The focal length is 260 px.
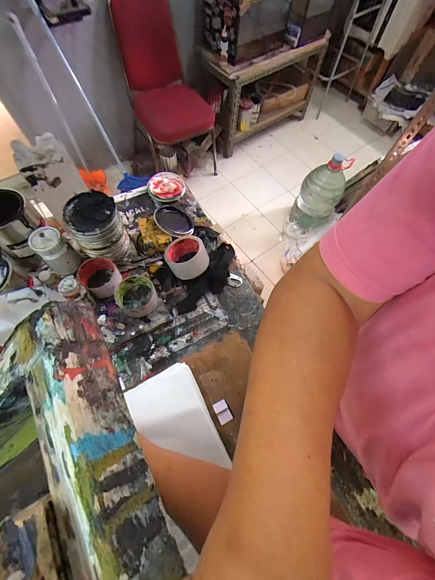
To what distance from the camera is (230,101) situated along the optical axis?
1644mm

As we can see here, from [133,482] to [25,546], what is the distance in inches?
1.82

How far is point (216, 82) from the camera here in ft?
5.33

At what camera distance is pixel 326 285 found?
22.9cm

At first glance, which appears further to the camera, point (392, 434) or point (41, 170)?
point (41, 170)

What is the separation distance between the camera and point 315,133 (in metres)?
2.33

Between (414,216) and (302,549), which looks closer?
(302,549)

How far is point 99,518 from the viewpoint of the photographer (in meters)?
0.12

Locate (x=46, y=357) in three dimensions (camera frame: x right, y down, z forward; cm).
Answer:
(-9.7, 3.9, 14.5)

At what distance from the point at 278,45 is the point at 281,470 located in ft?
7.40

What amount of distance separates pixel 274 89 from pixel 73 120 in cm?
141.2

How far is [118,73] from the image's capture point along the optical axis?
1.44 meters

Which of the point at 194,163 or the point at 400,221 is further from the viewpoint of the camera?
the point at 194,163

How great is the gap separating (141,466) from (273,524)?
7.3 cm

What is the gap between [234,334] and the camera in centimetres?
57.7

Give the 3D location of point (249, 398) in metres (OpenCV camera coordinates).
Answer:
(0.022, 0.073, 0.172)

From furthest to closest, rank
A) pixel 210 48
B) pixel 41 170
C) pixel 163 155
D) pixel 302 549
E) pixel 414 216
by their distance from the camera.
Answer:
pixel 163 155, pixel 210 48, pixel 41 170, pixel 414 216, pixel 302 549

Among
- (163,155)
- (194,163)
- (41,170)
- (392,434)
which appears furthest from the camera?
(194,163)

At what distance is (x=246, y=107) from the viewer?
176.6 cm

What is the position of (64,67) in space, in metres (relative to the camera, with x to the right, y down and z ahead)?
(-0.740, -1.079, 1.235)

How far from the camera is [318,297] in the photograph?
222 mm

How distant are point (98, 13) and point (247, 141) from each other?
1.18 metres

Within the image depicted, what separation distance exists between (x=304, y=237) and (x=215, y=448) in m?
1.52
